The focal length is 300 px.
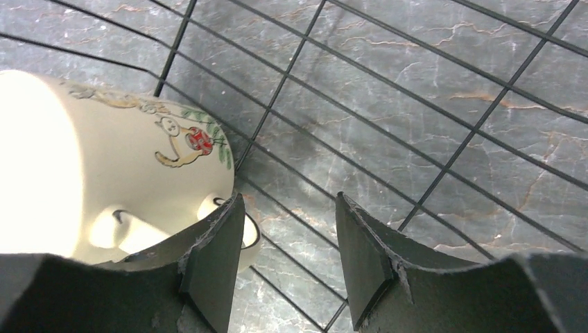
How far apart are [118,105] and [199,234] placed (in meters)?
0.100

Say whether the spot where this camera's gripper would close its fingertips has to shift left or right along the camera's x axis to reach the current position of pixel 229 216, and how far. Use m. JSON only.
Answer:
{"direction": "left", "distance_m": 0.022}

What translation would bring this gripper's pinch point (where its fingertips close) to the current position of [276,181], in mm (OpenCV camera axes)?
(-11, -6, 83)

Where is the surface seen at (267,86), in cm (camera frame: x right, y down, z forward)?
(-1.9, -6.2, 23.0)

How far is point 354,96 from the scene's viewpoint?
0.674ft

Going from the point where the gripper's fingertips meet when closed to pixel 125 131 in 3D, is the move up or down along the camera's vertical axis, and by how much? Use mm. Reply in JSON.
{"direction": "up", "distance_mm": 34}

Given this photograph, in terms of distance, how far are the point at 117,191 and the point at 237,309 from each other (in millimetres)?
171

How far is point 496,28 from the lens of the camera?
0.171 metres

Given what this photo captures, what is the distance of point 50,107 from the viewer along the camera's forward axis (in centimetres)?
12.4

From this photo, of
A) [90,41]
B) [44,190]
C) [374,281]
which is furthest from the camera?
[90,41]

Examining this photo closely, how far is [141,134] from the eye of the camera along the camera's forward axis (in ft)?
0.502

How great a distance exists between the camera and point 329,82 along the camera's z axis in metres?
0.211

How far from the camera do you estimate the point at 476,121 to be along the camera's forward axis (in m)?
0.179

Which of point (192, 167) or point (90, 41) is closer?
point (192, 167)

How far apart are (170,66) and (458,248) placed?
251 mm

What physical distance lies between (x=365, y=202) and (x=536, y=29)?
13.8cm

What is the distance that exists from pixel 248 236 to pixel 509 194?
0.155 m

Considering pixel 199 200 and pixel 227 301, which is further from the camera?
pixel 199 200

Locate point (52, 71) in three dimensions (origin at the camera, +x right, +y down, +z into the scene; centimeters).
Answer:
(-27.0, -10.8, 33.4)

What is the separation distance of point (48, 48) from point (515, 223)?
466 mm

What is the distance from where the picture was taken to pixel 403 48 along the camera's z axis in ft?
0.628

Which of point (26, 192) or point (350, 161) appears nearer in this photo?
point (26, 192)

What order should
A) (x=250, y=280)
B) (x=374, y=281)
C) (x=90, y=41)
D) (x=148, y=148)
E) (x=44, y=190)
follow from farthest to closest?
(x=90, y=41) → (x=250, y=280) → (x=148, y=148) → (x=44, y=190) → (x=374, y=281)

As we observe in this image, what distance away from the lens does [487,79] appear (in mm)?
175

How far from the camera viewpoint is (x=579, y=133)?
161 millimetres

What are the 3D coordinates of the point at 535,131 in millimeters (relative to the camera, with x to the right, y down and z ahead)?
(138, -20, 168)

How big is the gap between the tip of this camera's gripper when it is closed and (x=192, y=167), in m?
0.066
